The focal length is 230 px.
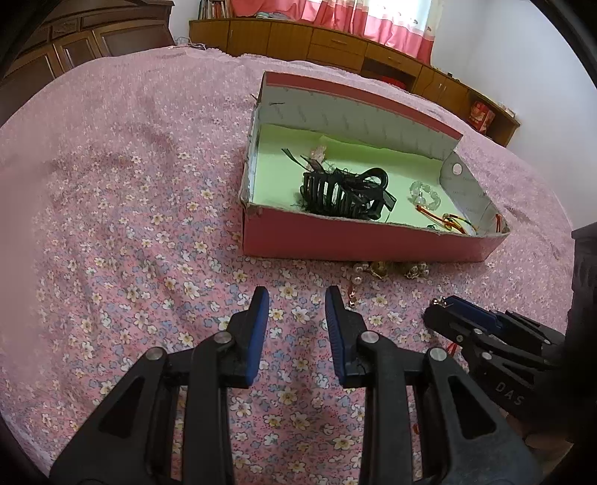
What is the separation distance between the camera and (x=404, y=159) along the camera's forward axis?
26.1 cm

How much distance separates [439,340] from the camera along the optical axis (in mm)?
136

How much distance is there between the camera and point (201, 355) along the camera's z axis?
6.7 cm

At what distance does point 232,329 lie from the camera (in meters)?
0.09

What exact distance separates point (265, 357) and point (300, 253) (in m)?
0.07

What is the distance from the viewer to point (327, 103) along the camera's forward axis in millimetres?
215

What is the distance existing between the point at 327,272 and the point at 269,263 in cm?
4.1

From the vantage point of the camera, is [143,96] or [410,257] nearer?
[410,257]

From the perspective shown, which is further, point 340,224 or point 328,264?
point 328,264

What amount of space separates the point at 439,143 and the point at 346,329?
0.29 metres

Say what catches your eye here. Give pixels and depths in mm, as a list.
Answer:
- black hair clip (343, 194): 153 mm
- pink flowered bedspread (131, 231): 142 mm

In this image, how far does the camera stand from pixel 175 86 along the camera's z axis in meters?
0.33

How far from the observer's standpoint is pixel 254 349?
0.257 feet

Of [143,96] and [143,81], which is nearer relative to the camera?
[143,96]

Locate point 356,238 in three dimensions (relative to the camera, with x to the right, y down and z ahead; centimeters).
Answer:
(3.8, 0.0, 13.7)

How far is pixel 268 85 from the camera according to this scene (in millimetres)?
194

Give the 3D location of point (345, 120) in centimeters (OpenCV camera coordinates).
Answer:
(5.8, -13.5, 23.4)

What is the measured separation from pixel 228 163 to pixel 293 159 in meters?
0.07
